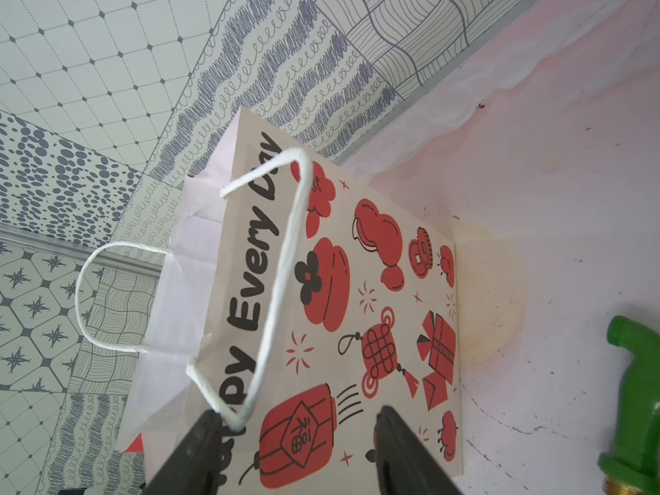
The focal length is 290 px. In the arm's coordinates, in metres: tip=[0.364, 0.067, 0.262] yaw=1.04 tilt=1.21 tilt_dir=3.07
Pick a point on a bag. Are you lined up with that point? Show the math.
Bag: pixel (369, 326)
Where the gripper would land, going straight down: (532, 434)
Error right in the image ~ -0.038 m
Error up in the image ~ 0.060 m
Image right, in the arm's axes = (cos(yaw), sin(yaw)) = (cos(1.04), sin(1.04)) = (0.506, 0.862)
Image up, in the arm's axes = (-sin(yaw), cos(yaw)) = (-0.862, 0.506)
Move = error right * image right + error up * image up = -0.038 * (0.506, 0.862) + 0.060 * (-0.862, 0.506) = (-0.071, -0.002) m
New position = tip + move = (0.364, 0.067) + (-0.071, -0.002) = (0.293, 0.065) m
Distance to move = sqrt((-0.071)**2 + (-0.002)**2) = 0.071 m
Lined up (within 0.02 m)? 0.071 >= 0.02, so no
